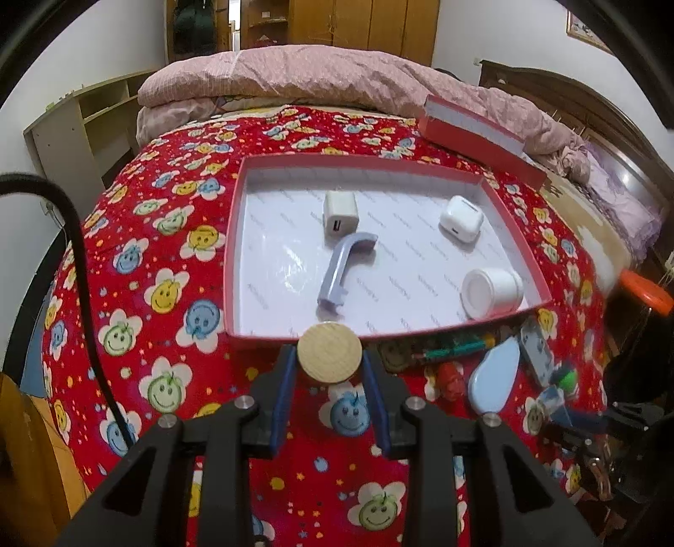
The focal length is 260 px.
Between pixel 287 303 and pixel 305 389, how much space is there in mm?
60

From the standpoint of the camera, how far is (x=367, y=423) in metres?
0.146

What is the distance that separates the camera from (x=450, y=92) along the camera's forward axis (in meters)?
0.589

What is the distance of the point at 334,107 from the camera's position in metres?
0.604

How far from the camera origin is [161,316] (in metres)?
0.162

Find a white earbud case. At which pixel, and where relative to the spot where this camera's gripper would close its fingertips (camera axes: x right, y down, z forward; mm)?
[461, 219], offset (131, -101, 89)

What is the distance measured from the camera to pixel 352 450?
136 millimetres

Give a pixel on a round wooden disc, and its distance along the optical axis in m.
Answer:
[330,351], 0.118 m

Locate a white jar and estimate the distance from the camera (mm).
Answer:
[491, 293], 160 mm

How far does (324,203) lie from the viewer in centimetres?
21.2

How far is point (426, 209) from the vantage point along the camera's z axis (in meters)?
0.247

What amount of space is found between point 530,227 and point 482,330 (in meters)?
0.220

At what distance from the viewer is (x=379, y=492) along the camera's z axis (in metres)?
0.122

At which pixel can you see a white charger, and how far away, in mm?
(340, 212), 192 mm

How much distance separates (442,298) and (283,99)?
686 mm

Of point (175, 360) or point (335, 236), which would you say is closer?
point (175, 360)

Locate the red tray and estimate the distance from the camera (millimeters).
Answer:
(236, 236), 183 millimeters

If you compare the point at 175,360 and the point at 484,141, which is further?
the point at 484,141

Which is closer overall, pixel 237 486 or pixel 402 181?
pixel 237 486

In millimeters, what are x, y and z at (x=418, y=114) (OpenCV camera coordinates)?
(274, -517, 606)

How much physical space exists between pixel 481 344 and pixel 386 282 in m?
0.090

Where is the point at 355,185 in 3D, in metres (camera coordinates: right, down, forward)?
(0.029, -0.104, 0.248)
